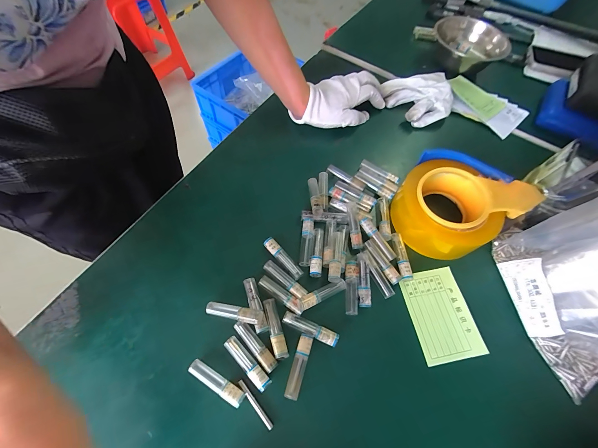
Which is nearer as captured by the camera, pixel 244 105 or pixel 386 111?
pixel 386 111

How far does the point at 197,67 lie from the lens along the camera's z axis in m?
1.725

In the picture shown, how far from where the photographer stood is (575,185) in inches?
11.45

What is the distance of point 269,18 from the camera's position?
32.2 cm

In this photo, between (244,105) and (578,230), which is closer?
(578,230)

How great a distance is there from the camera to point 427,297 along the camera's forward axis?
31.2 cm

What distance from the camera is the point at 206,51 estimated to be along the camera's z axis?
5.597 ft

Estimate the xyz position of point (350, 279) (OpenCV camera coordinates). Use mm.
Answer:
(58, 62, 308)

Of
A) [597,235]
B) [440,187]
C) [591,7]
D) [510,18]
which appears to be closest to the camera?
[597,235]

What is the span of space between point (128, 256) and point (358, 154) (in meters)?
0.332

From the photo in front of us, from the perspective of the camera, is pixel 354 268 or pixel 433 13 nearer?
pixel 354 268

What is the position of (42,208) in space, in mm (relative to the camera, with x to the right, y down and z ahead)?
(-352, -22, 376)

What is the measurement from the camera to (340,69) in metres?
0.477

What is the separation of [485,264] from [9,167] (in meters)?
0.561

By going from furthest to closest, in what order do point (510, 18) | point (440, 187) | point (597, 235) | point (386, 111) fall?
point (510, 18) > point (386, 111) > point (440, 187) > point (597, 235)

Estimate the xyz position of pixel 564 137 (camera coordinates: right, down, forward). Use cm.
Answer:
(38.4, -12.6, 39.8)

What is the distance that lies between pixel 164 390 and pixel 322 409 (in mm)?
168

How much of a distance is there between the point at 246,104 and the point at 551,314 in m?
0.818

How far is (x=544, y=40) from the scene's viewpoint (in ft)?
1.685

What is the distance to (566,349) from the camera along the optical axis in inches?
10.82

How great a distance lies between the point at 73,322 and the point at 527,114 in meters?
0.645

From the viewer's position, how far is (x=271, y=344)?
27.3cm

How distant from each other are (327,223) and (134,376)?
0.828 feet
